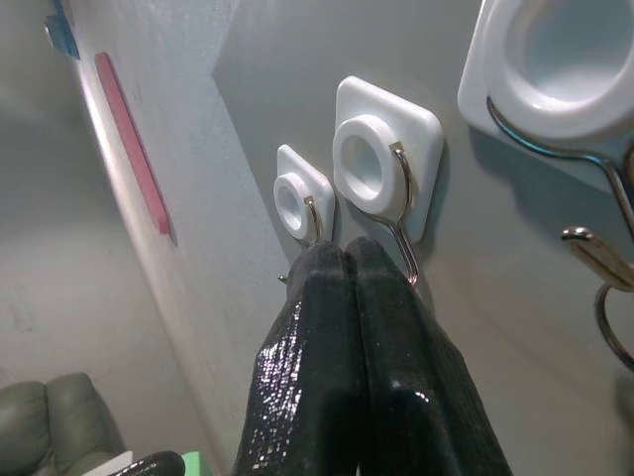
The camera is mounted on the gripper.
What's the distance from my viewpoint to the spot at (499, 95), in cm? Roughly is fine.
7 centimeters
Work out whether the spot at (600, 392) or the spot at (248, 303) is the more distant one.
the spot at (248, 303)
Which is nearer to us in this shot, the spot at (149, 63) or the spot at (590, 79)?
the spot at (590, 79)
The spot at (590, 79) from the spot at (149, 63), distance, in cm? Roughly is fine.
38 centimeters
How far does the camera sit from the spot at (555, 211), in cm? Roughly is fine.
8 centimeters
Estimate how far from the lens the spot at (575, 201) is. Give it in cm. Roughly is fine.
7 centimeters
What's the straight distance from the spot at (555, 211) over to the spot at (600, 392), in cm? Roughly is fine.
4 centimeters
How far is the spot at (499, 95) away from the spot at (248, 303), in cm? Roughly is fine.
29 centimeters
